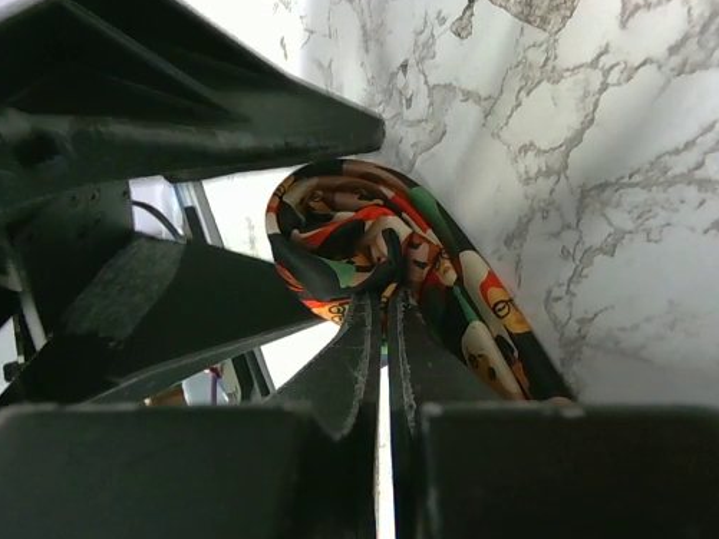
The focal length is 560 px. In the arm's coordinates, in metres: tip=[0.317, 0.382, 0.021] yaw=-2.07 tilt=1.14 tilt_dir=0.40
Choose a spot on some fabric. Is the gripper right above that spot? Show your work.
Fabric: at (356, 228)
Spot straight below the gripper: (389, 301)
Gap right in the picture: about -0.004 m
Gap up in the picture: about 0.020 m
Picture right, in the arm's axes = (cos(yaw), sin(yaw)) = (cos(-2.07), sin(-2.07)) = (-0.479, -0.878)
Picture up, in the arm's axes = (-sin(yaw), cos(yaw)) = (0.878, -0.479)
Move = gap right * picture right + gap up * picture up = -0.004 * (-0.479, -0.878) + 0.020 * (0.878, -0.479) = (0.019, -0.006) m
Target = tip + move = (0.317, 0.382) + (0.019, -0.006) = (0.336, 0.376) m
Distance to move = sqrt(0.019^2 + (-0.006)^2) = 0.01992 m
Lined up (within 0.02 m)? 0.01992 < 0.02, so yes
